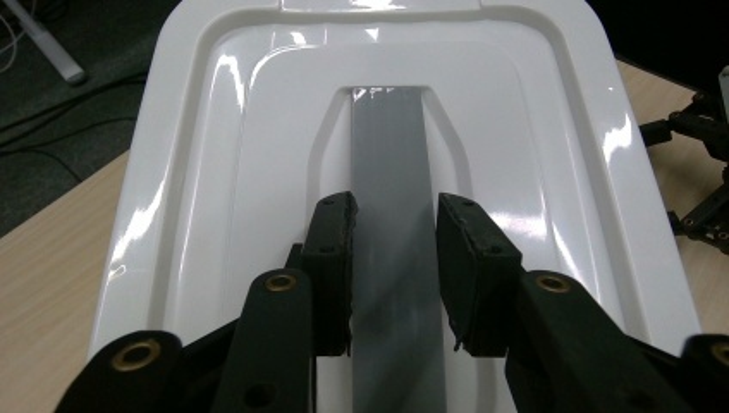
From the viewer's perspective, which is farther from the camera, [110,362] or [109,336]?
[109,336]

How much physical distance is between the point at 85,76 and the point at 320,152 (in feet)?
5.594

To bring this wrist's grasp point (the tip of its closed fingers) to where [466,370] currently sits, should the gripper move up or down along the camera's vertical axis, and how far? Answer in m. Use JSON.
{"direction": "down", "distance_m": 0.034}

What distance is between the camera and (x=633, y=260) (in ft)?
0.303

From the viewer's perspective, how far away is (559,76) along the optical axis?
136 millimetres

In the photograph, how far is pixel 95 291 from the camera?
317 millimetres

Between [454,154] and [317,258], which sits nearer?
[317,258]

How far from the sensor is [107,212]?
357mm

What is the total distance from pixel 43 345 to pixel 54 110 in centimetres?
140.5

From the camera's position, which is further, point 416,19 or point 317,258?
point 416,19

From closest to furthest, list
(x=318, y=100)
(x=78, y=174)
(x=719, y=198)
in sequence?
(x=318, y=100)
(x=719, y=198)
(x=78, y=174)

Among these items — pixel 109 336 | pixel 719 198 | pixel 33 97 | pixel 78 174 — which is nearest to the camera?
pixel 109 336

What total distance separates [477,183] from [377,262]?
43 mm

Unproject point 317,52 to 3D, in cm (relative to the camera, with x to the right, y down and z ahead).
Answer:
(-1.8, -6.0, 14.4)

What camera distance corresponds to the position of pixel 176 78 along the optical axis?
0.126 meters

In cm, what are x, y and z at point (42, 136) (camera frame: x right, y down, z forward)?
(-109.6, -23.5, 126.2)

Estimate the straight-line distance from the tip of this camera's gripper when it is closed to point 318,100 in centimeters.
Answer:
5.4

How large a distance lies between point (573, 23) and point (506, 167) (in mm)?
72

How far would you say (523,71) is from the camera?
0.138m

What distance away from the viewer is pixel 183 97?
0.400ft

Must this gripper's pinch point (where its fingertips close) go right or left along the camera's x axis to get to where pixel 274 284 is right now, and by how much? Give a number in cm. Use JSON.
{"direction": "left", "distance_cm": 2.7}

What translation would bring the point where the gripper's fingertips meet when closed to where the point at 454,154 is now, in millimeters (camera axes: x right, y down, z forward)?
(19, -23, 7)

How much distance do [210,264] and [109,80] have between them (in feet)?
5.458

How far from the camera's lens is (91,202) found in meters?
0.364

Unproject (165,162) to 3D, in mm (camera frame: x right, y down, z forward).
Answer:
(-57, -12, 107)

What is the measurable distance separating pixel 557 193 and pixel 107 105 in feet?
5.264

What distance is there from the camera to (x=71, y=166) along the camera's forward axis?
120.1 centimetres
